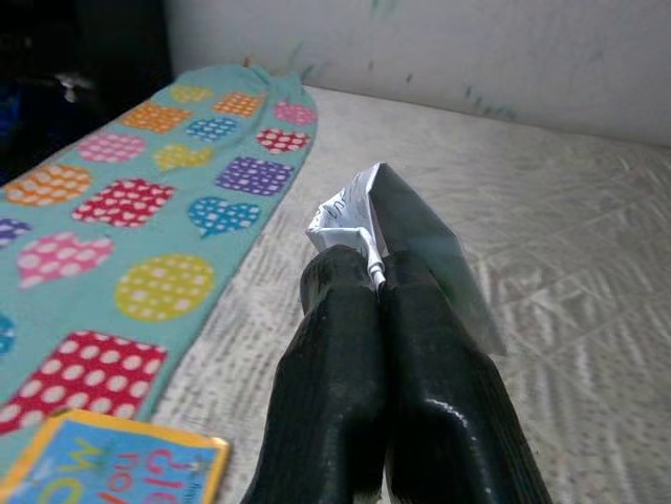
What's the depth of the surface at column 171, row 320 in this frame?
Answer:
About 55.1 cm.
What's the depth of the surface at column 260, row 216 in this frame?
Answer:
About 75.1 cm.
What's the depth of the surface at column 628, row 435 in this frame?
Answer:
About 48.6 cm.
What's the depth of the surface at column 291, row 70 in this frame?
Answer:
About 135.5 cm.
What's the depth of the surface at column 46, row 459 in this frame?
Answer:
About 40.0 cm.
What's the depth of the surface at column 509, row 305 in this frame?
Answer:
About 63.7 cm.
